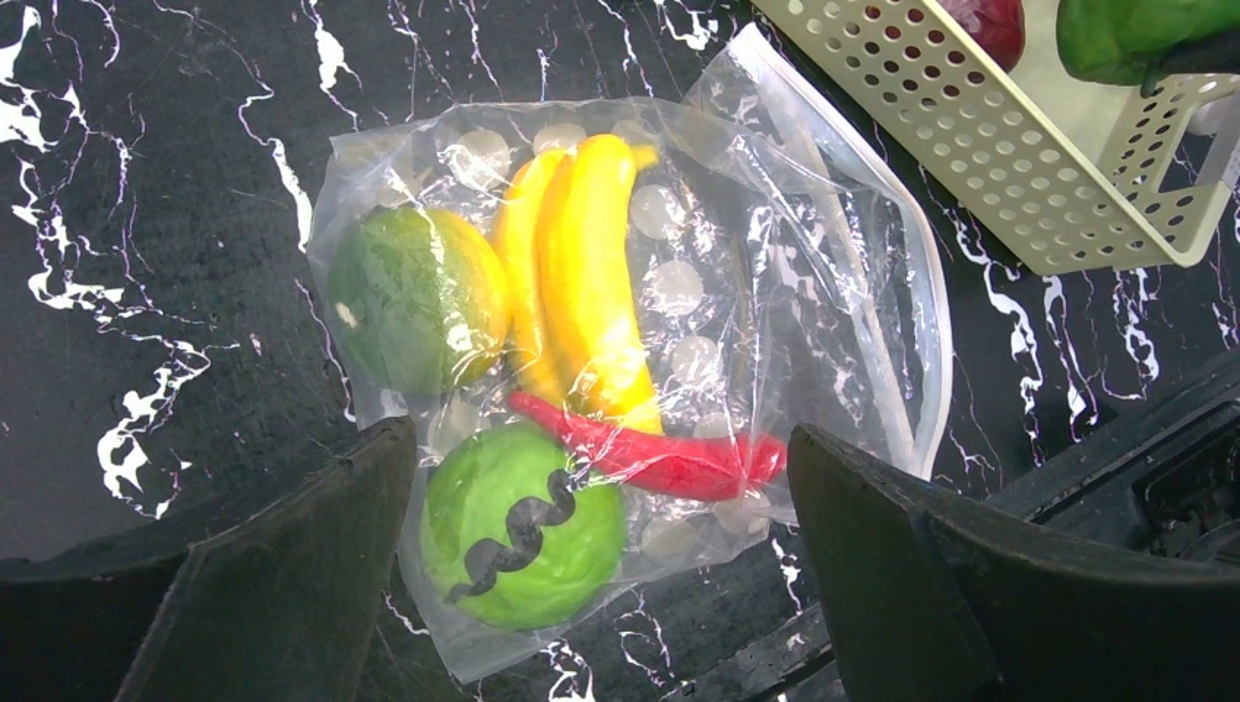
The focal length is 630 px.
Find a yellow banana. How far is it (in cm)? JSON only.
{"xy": [582, 218], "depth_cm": 25.1}
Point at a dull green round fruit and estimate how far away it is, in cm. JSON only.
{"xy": [527, 578], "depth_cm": 22.2}
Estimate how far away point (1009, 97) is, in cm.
30.7
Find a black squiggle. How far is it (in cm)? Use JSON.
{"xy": [493, 559], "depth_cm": 22.0}
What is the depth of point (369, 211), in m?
0.236
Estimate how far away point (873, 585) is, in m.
0.101
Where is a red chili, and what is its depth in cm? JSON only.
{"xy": [699, 468], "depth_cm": 25.7}
